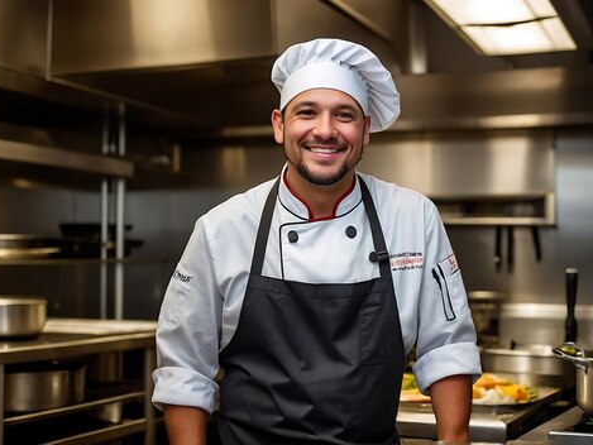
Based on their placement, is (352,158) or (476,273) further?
(476,273)

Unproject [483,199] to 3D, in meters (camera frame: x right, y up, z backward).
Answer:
(0.94, 0.12, -4.90)

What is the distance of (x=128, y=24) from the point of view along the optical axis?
375cm

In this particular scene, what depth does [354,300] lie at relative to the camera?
2105 millimetres

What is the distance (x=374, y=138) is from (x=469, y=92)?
555mm

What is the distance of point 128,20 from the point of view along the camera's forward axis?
3.76 metres

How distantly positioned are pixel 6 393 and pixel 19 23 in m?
1.42

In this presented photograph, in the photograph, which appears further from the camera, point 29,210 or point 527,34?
point 29,210

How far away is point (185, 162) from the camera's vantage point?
5480 millimetres

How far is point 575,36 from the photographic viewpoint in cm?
317

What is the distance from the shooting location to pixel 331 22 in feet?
13.1

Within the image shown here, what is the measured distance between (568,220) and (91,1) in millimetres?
2505

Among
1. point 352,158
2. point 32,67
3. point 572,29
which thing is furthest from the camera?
point 32,67

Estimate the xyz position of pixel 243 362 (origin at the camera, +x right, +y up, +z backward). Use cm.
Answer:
(-12, -30, -212)

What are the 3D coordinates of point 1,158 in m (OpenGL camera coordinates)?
(-1.07, 0.23, -3.54)

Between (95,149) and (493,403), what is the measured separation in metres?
2.96

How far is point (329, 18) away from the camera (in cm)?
396

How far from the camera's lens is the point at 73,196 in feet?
17.2

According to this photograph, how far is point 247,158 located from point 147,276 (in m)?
0.86

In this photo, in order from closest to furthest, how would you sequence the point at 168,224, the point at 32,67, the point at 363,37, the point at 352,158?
the point at 352,158 → the point at 32,67 → the point at 363,37 → the point at 168,224

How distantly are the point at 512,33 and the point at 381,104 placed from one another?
110 centimetres

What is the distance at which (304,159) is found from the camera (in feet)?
6.89

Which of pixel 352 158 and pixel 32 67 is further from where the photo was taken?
pixel 32 67
